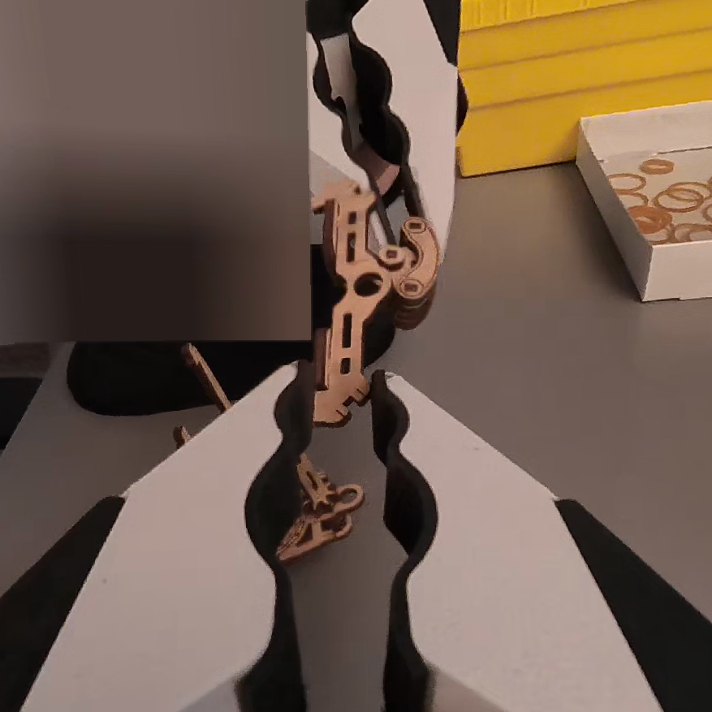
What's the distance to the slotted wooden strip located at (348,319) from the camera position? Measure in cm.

About 16.5 cm

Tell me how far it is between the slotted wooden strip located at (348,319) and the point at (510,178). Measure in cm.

About 37.7 cm

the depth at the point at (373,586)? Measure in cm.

About 23.9 cm

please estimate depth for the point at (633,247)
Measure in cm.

About 36.6 cm

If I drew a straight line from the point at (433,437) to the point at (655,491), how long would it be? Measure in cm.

About 18.6 cm

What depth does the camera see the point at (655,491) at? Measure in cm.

About 25.6 cm

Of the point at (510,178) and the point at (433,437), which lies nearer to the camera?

The point at (433,437)

